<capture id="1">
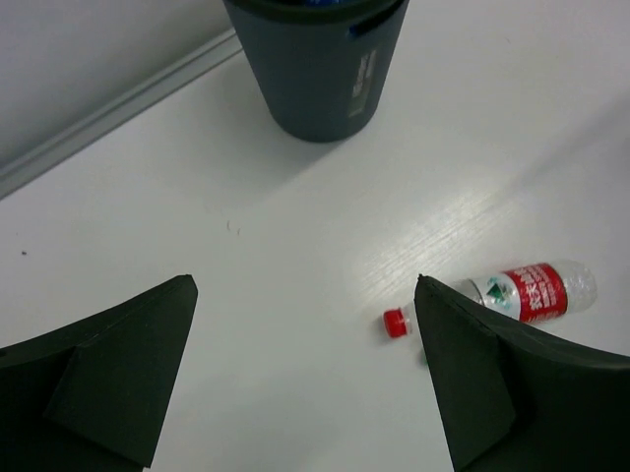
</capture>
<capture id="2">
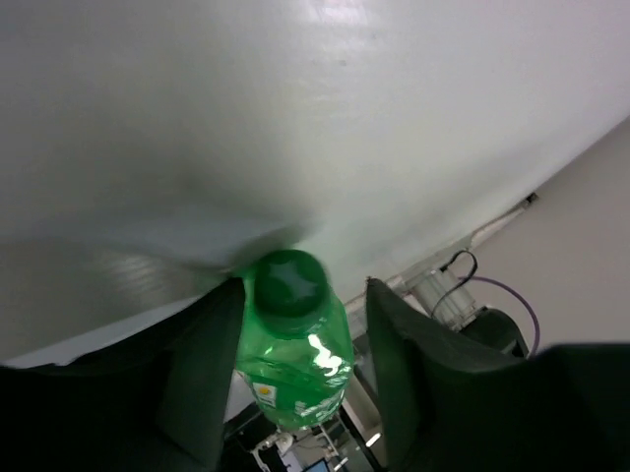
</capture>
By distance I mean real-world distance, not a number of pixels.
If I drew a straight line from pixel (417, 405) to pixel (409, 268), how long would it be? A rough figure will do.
Approx. 0.43 m

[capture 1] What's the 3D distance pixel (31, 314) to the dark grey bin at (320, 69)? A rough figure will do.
Approx. 0.47 m

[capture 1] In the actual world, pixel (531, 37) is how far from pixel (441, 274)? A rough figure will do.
Approx. 0.37 m

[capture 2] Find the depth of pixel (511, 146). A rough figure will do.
Approx. 0.24 m

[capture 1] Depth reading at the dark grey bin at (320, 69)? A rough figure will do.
Approx. 0.36 m

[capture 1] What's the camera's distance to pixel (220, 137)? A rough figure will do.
Approx. 0.53 m

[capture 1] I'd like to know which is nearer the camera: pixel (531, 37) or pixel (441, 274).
Pixel (441, 274)

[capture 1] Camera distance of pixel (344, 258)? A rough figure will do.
Approx. 0.48 m

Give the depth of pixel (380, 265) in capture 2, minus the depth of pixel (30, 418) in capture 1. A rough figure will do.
0.26 m

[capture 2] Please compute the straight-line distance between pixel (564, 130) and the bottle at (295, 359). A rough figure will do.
Approx. 0.29 m

